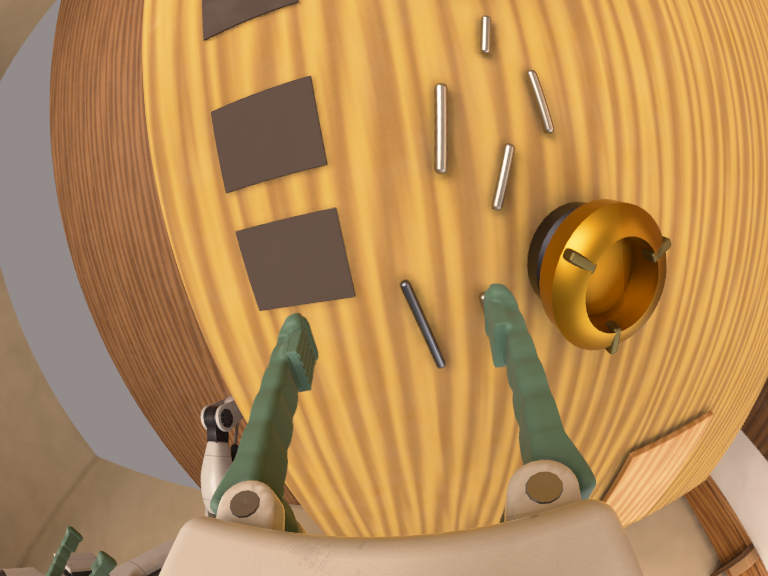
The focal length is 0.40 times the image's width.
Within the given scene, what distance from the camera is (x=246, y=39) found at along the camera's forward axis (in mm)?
211

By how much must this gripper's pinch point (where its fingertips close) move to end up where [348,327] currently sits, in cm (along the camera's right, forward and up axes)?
(-4.5, 14.2, -2.0)

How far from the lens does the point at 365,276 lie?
29.6cm

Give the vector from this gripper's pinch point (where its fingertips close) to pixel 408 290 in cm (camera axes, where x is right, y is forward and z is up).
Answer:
(1.5, 11.2, 1.9)

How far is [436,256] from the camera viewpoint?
285mm

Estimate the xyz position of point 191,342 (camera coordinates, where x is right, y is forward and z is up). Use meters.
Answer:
(-1.022, 1.383, -0.289)

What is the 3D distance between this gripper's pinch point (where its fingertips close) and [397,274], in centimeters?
12.3

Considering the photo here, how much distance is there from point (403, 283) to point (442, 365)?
0.102m

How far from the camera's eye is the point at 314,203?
0.272m

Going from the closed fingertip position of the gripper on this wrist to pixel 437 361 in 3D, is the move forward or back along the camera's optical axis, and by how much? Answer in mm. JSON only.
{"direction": "forward", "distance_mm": 140}

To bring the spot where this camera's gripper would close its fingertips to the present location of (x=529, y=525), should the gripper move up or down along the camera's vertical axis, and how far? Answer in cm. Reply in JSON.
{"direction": "down", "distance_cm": 2.2}

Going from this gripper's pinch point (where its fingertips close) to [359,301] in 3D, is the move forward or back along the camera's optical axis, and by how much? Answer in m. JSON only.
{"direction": "forward", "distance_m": 0.130}

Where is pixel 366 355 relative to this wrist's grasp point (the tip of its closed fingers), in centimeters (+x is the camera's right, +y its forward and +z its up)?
(-2.7, 15.3, -5.2)

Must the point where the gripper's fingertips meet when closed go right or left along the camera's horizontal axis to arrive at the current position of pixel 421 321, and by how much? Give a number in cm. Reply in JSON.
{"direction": "right", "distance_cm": 2.9}

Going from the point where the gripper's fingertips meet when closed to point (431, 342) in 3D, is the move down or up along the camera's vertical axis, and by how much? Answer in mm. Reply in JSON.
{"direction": "down", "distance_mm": 34}

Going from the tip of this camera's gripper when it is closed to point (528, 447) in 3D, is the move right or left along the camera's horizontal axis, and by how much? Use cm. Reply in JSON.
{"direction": "right", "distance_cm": 3.4}

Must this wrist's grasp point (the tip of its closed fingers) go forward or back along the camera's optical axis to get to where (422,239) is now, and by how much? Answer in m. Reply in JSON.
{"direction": "forward", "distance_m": 0.105}

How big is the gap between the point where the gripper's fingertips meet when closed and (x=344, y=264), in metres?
0.130
